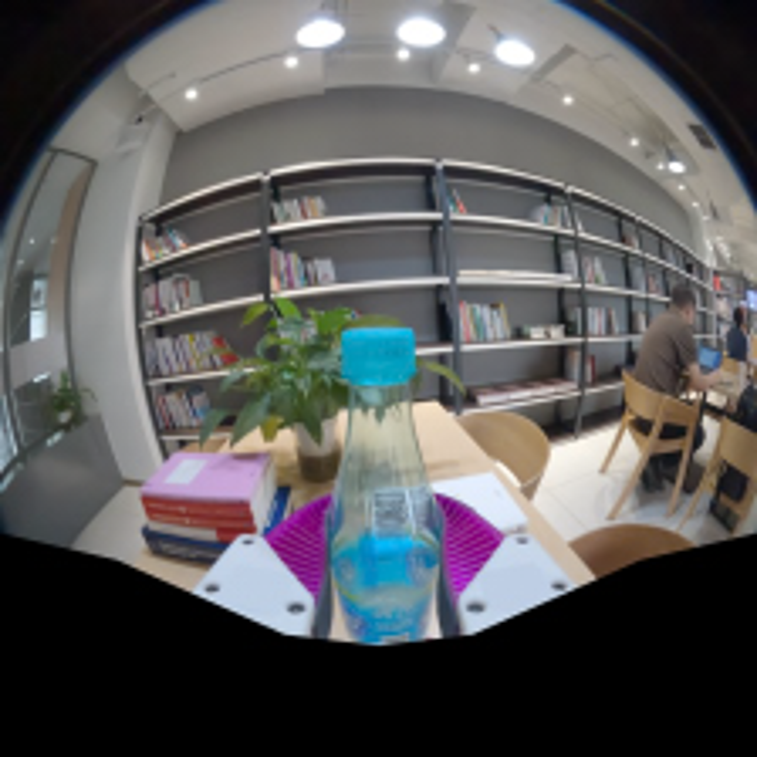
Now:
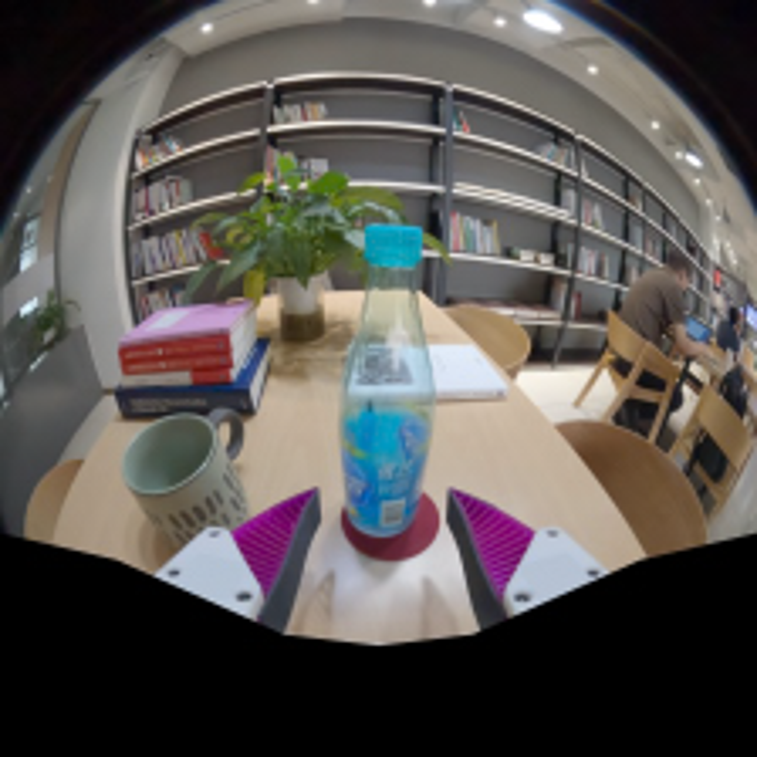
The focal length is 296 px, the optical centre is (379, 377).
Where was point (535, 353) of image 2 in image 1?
[557, 427]
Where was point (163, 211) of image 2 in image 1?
[174, 312]
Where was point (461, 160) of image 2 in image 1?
[461, 244]
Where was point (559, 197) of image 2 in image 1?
[560, 260]
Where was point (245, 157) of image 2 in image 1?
[250, 256]
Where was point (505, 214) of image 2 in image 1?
[510, 293]
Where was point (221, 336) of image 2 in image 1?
[241, 505]
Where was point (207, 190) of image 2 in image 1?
[216, 293]
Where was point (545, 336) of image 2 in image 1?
[565, 408]
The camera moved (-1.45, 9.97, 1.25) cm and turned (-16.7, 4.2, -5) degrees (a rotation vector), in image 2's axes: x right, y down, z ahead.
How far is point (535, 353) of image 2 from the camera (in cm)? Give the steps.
Same point in image 1: (557, 427)
Lens distortion: too large to triangulate
Estimated depth ≈ 232.2 cm
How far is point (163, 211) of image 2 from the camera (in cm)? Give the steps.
Same point in image 1: (174, 312)
Lens distortion: too large to triangulate
Estimated depth ≈ 128.7 cm
